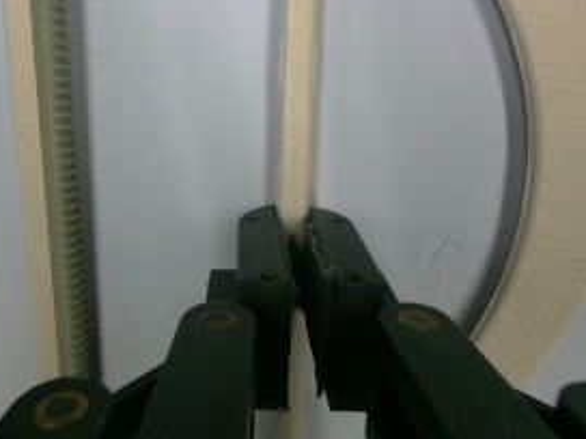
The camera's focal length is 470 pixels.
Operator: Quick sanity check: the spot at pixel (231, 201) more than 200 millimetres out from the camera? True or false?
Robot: false
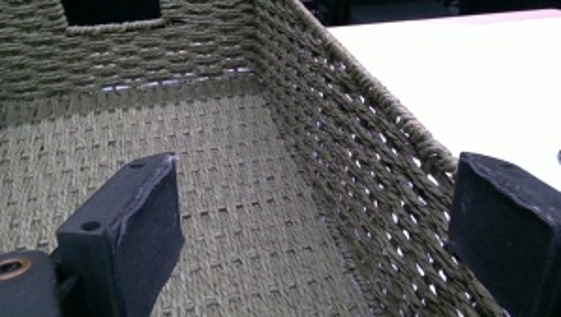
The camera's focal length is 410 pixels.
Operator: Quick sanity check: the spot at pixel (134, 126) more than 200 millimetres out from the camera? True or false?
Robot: true
